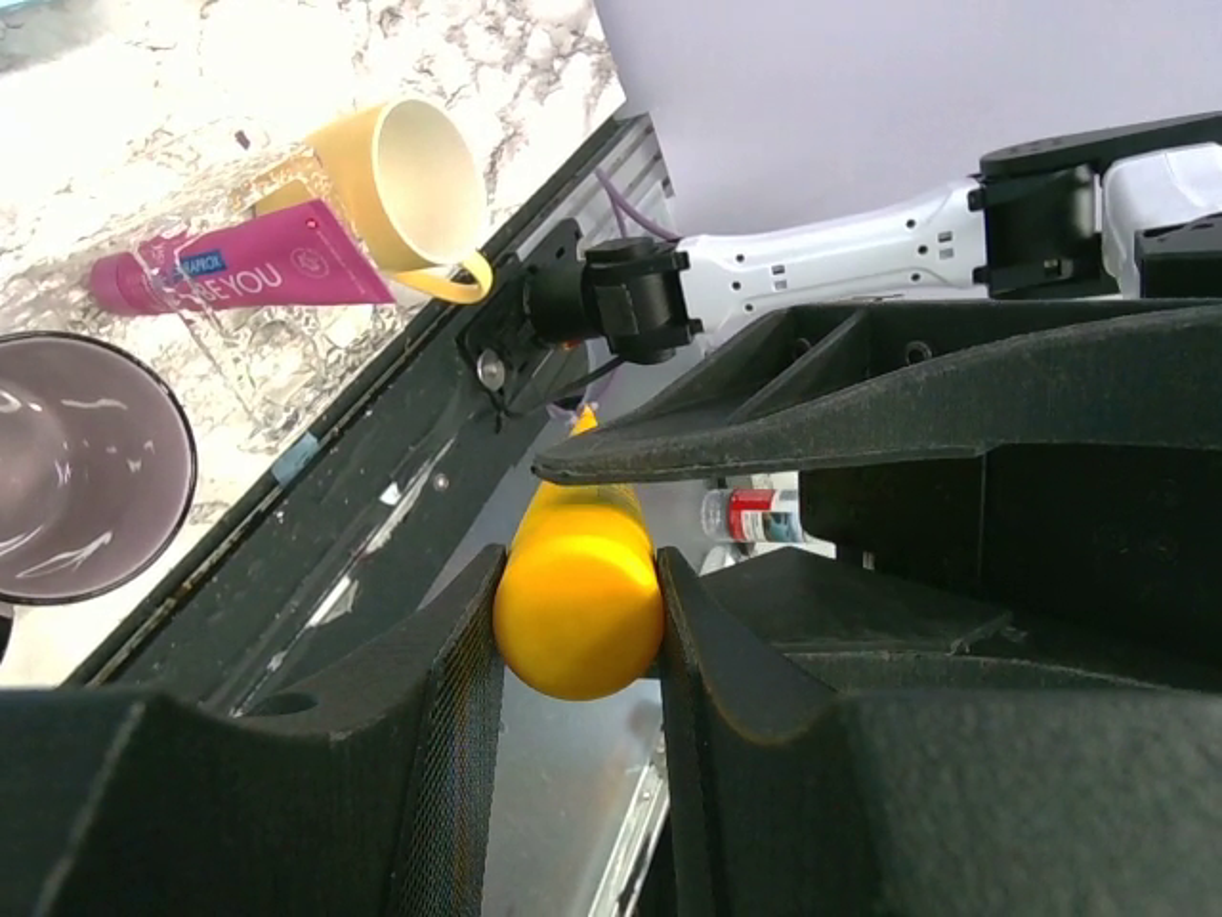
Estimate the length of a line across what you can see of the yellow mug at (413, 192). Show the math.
Real size: about 11.9 cm
Endpoints: (370, 109), (471, 302)
Apparent size = sqrt((471 - 370)^2 + (302 - 109)^2) = 218 px
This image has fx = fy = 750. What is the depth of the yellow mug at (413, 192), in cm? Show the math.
Distance from the camera = focal length * real size / apparent size = 750 * 11.9 / 218 = 40.9 cm
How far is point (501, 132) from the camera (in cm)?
59.0
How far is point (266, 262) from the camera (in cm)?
27.9
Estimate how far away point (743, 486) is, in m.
0.950
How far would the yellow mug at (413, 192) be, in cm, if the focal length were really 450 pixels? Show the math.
Distance from the camera = focal length * real size / apparent size = 450 * 11.9 / 218 = 24.6 cm
